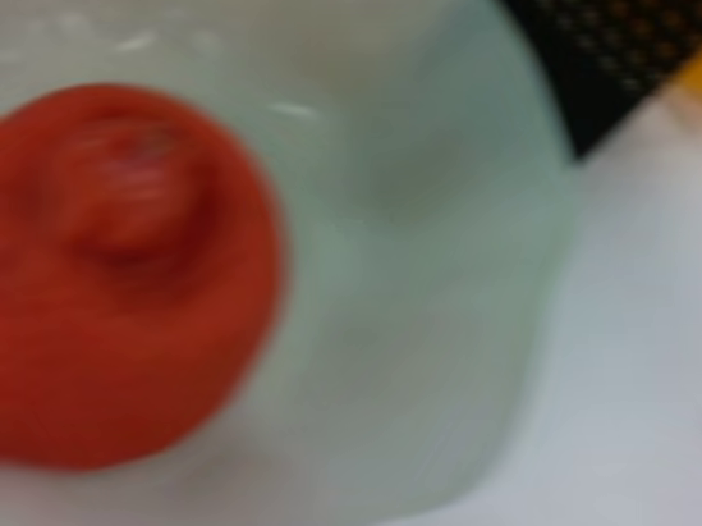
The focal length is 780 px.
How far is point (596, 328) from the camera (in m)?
0.274
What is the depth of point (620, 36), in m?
0.229
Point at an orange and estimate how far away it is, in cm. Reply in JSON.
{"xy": [122, 280], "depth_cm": 16.4}
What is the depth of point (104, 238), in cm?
16.0
